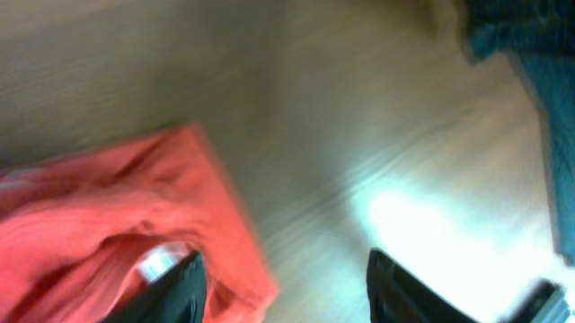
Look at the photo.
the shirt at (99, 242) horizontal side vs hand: left
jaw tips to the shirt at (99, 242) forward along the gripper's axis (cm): 10.6
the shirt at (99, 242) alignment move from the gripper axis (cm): left by 14.9; down by 8.5
